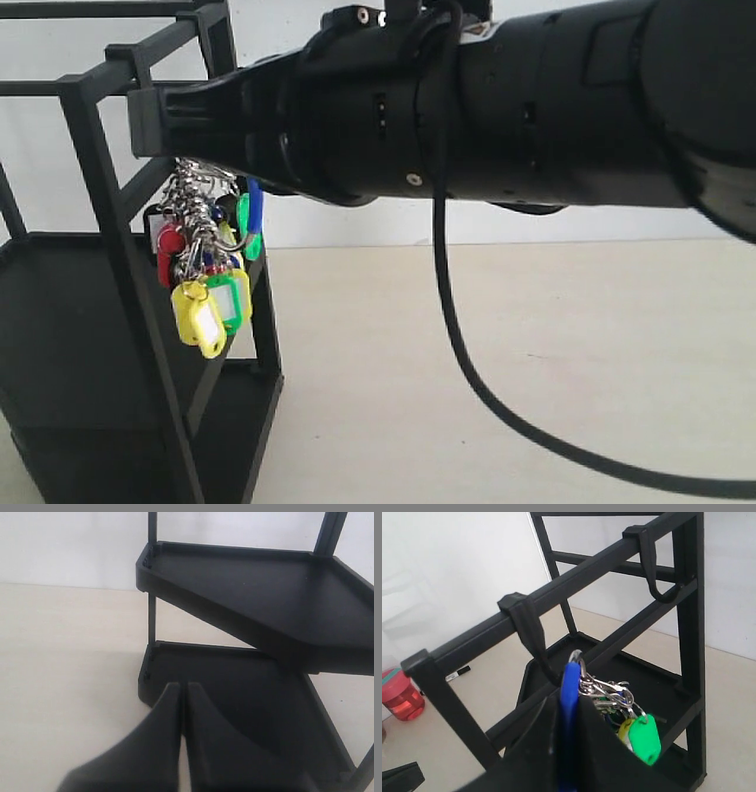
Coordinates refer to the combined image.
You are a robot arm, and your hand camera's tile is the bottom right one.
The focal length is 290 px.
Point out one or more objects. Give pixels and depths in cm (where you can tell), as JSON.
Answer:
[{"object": "black marker", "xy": [458, 673]}, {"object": "hook", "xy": [529, 628], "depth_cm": 16.0}, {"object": "red bottle", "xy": [399, 693], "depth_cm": 65.1}]

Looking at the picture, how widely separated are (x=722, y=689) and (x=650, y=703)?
27.3cm

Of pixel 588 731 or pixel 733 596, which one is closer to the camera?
pixel 588 731

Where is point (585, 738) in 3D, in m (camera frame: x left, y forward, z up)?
(-0.005, 0.083, -0.029)

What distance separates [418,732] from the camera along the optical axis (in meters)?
0.67

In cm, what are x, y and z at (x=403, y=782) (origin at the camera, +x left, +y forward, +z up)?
(18.4, 32.3, -15.9)

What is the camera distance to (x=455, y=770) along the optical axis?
1.814ft

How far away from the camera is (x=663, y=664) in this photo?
628 mm

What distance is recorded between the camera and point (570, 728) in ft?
0.32

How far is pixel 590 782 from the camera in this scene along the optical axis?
0.209 ft

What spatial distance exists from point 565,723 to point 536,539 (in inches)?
34.24

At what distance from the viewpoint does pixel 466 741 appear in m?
0.16

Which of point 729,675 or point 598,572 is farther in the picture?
point 729,675

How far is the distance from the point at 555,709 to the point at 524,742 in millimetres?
22

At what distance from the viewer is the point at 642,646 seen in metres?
0.69

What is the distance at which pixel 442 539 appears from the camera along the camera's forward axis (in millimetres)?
717

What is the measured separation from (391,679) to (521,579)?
45.1 cm
